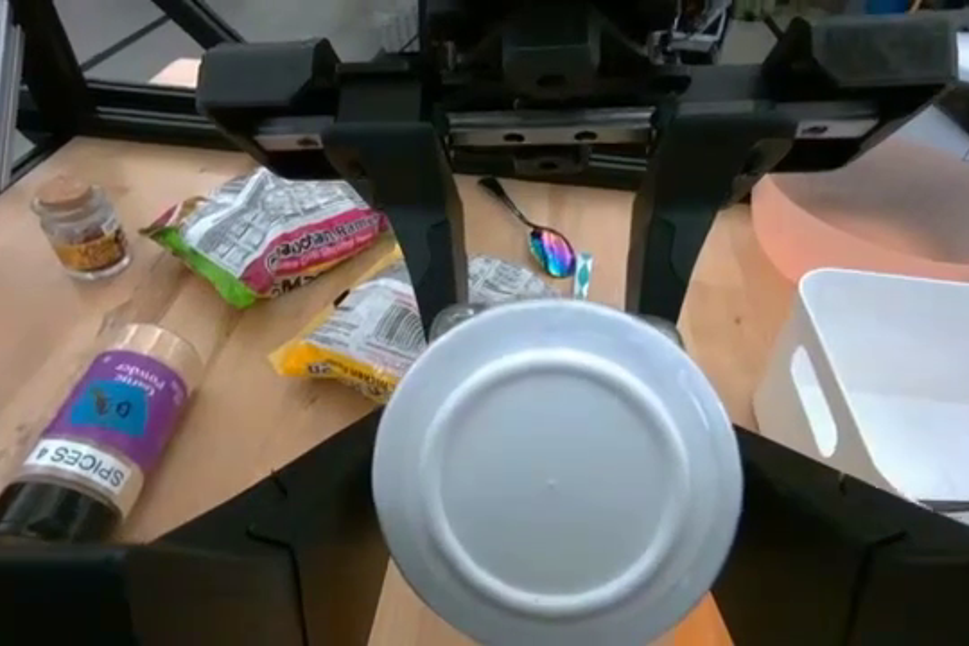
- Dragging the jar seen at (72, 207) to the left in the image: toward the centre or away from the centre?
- away from the centre
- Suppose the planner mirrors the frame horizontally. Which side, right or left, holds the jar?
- right
